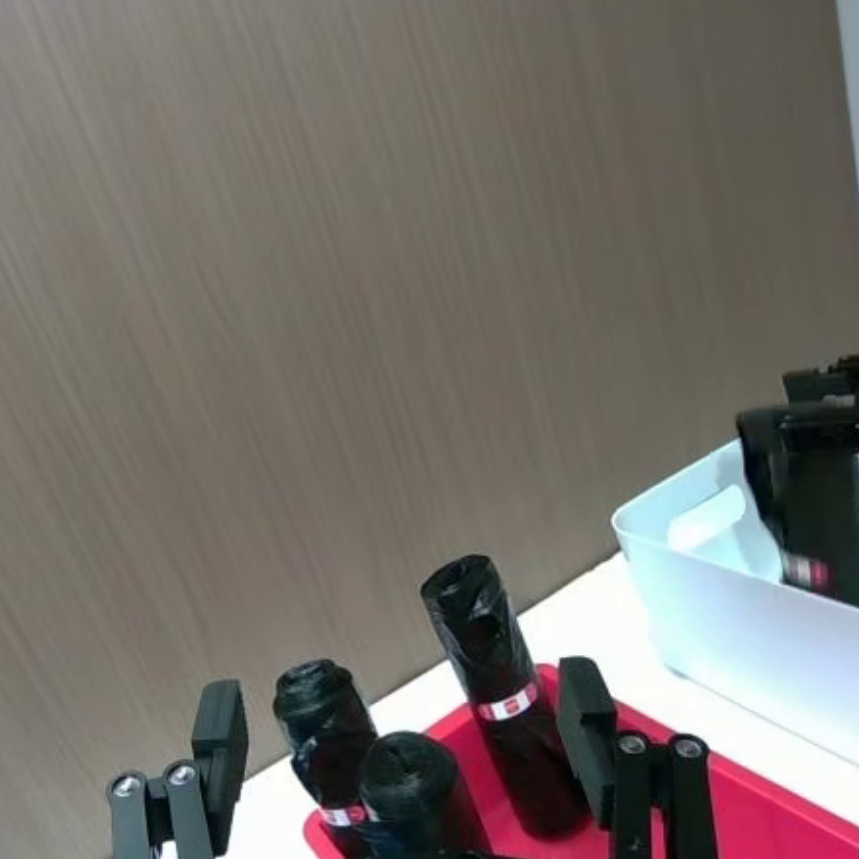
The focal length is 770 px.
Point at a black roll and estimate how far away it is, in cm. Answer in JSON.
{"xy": [464, 593], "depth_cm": 40.1}
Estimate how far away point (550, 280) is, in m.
0.64
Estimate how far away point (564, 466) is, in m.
0.67
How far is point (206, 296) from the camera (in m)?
0.52
